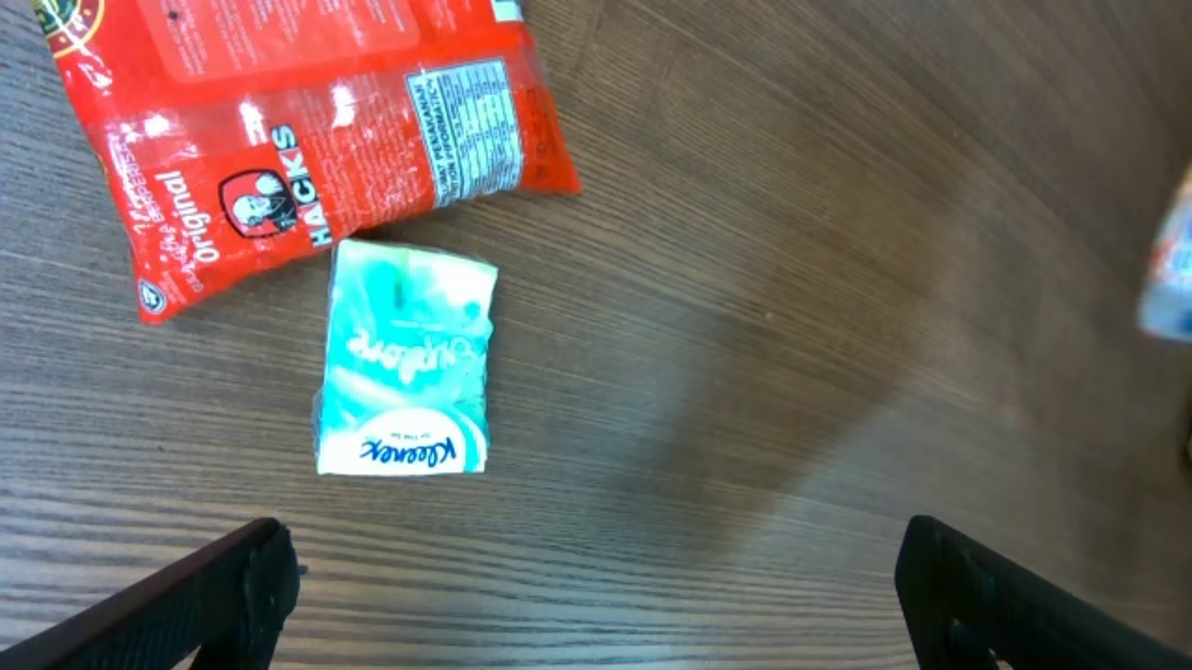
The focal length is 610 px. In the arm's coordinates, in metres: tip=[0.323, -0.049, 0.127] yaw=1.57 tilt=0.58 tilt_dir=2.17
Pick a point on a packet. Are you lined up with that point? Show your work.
Packet: pixel (399, 406)
Where the gripper would land: (428, 398)
Offset right in the picture ≈ -0.010 m
Offset up in the picture ≈ -0.002 m
Picture right, in the arm's axes = (cos(yaw), sin(yaw)) = (cos(1.57), sin(1.57)) = (0.001, 1.000)
Picture up, in the arm's axes = (-sin(yaw), cos(yaw)) = (-1.000, 0.001)
Move = offset right × picture right + offset up × picture up = -0.010 × (0.001, 1.000) + (-0.002) × (-1.000, 0.001) = (0.002, -0.010) m
New position = tip + move = (0.323, -0.049) + (0.002, -0.010) = (0.325, -0.059) m
Length of the move = √(0.002² + (-0.010)²) = 0.010 m
Lined up (within 0.02 m)? 0.010 < 0.02, so yes
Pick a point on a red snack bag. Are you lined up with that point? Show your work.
Red snack bag: pixel (295, 120)
Where the gripper would land: (428, 398)
Offset right in the picture ≈ -0.035 m
Offset up in the picture ≈ 0.081 m
Picture right, in the arm's axes = (cos(yaw), sin(yaw)) = (cos(1.57), sin(1.57)) = (0.001, 1.000)
Picture up, in the arm's axes = (-sin(yaw), cos(yaw)) = (-1.000, 0.001)
Move = offset right × picture right + offset up × picture up = -0.035 × (0.001, 1.000) + 0.081 × (-1.000, 0.001) = (-0.081, -0.035) m
New position = tip + move = (0.323, -0.049) + (-0.081, -0.035) = (0.242, -0.084) m
Length of the move = √((-0.081)² + (-0.035)²) = 0.088 m
Lined up (within 0.02 m)? 0.088 ≥ 0.02, so no
